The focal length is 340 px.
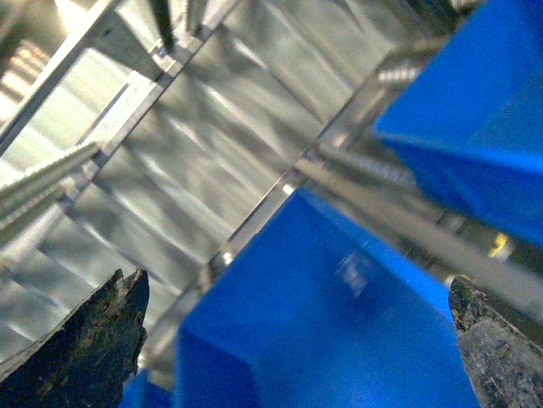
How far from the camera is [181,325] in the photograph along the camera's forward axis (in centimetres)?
62.8

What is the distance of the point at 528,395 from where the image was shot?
0.237 feet

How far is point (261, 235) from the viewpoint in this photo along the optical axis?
2.042 feet

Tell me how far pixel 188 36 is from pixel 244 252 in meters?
0.582

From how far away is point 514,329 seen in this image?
0.246ft

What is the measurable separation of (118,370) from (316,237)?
57.5cm

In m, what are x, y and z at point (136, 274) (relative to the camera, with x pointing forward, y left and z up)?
(0.094, 0.038, -0.019)

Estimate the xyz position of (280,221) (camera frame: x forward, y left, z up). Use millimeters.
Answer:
(626, -16, -25)

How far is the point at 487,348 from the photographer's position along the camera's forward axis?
8.3 centimetres

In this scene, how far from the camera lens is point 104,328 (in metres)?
0.077

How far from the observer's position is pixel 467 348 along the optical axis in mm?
89

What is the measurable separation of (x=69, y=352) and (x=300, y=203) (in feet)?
1.842

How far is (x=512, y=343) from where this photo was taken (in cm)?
7.6

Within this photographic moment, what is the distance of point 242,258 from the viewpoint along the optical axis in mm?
624

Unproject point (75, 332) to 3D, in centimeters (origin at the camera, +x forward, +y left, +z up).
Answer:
(7.3, 4.3, -2.7)
